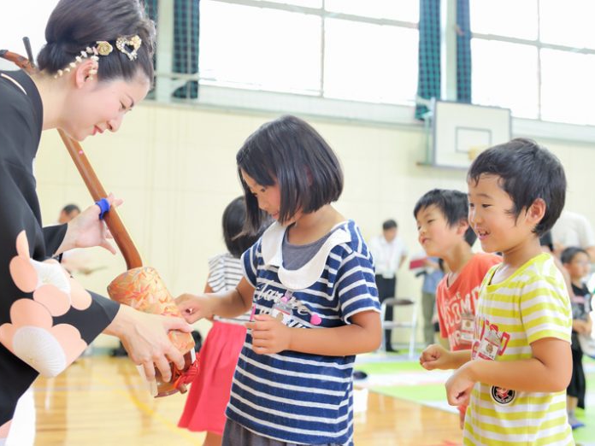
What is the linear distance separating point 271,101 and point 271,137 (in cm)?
647

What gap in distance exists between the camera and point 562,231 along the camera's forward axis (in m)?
4.19

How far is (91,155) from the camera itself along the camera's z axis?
7108mm

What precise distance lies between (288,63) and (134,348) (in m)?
7.06

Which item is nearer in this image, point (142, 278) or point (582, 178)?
point (142, 278)

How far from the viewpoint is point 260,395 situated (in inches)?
57.5

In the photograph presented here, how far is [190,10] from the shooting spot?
7527 mm

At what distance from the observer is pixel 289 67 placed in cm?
792

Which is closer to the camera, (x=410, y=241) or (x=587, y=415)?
(x=587, y=415)

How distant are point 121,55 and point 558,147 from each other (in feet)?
28.4

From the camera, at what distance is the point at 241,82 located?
305 inches

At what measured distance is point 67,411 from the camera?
396 cm

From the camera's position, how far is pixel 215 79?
7502 mm

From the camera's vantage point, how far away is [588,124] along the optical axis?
9368 mm

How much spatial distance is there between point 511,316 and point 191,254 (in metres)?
6.26

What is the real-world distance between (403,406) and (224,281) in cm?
212

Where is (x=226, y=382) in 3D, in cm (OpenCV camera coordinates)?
(-26, 58, 248)

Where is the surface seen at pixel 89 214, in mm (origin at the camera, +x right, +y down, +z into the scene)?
(-492, -19, 1602)

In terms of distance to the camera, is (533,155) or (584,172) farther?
(584,172)

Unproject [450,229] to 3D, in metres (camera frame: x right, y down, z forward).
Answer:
(0.51, 0.02, 2.28)

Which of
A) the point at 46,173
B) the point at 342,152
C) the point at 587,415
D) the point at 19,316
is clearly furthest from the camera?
the point at 342,152

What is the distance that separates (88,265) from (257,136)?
5.64 meters

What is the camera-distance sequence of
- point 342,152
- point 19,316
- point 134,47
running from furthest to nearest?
point 342,152 > point 134,47 > point 19,316
